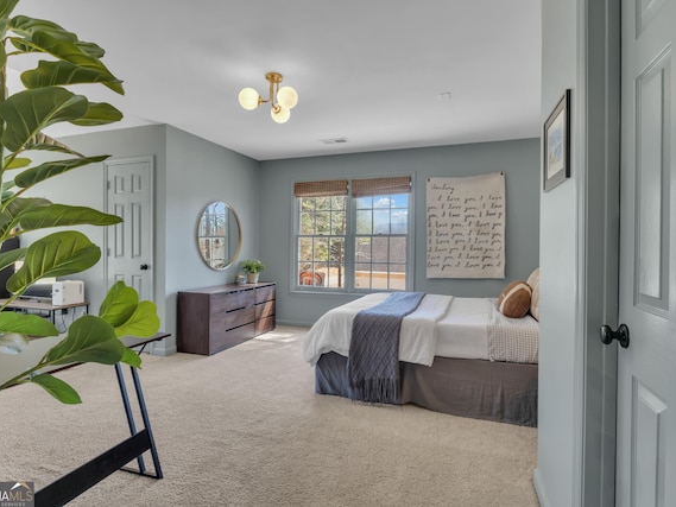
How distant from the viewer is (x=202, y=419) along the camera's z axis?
258 centimetres

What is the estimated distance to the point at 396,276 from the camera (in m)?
5.21

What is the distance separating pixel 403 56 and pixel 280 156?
3.15m

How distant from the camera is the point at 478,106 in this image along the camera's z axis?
11.7 ft

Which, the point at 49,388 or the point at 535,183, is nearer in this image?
the point at 49,388

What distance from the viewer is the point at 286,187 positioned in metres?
5.70

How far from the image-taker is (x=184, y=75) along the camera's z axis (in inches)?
117

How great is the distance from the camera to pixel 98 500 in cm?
175

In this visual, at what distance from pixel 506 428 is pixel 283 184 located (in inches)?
173

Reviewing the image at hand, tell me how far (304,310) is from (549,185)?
14.4 ft

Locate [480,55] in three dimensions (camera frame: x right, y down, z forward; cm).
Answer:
(101, -140, 264)

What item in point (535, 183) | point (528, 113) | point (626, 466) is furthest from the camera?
point (535, 183)

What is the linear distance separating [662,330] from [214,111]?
3.82m

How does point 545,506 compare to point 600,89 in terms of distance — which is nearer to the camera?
point 600,89

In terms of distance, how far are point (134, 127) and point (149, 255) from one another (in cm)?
148

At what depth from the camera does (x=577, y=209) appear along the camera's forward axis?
1.20 meters

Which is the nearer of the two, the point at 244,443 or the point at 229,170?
the point at 244,443

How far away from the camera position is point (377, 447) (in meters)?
2.24

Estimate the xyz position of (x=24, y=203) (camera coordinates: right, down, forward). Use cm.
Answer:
(-61, -10, 73)

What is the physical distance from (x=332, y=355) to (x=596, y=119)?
2397 mm

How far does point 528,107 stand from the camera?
11.8 ft

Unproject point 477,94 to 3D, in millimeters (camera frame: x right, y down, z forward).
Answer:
(1229, -1408, 3298)

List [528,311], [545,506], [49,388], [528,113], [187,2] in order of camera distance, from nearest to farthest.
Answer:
[49,388]
[545,506]
[187,2]
[528,311]
[528,113]
